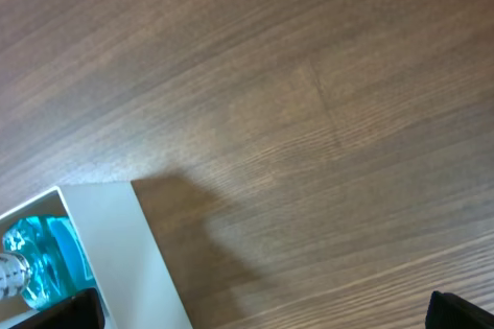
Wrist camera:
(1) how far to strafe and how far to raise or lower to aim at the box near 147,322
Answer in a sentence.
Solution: Slide 4.7 inches left and 7.0 inches down.
